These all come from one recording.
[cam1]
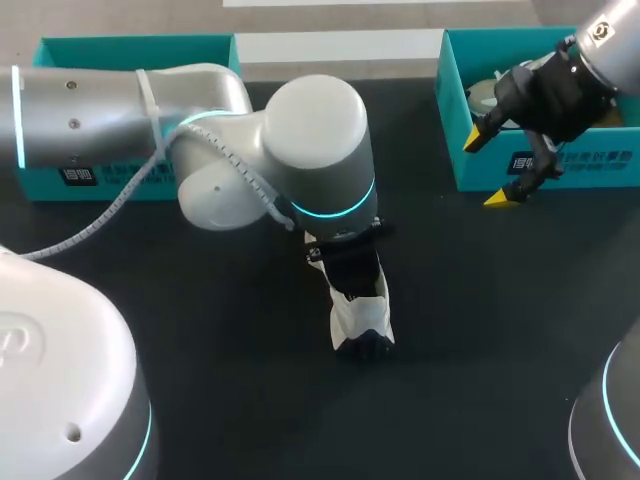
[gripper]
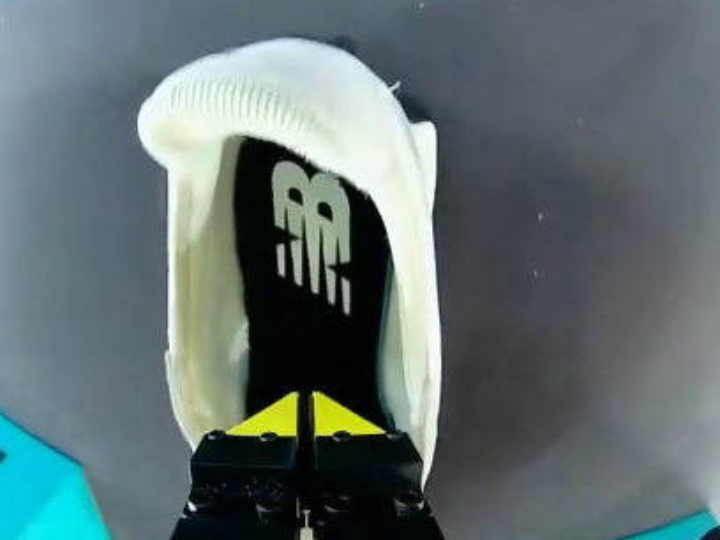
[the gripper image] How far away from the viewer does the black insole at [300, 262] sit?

13.5 cm

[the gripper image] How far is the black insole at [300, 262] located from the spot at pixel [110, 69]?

16.6 cm

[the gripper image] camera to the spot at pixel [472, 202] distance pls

17.1 cm

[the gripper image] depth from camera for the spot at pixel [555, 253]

17.5 cm

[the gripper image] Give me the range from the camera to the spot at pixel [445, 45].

15.1 cm

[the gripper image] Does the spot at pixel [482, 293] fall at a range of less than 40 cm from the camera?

Yes

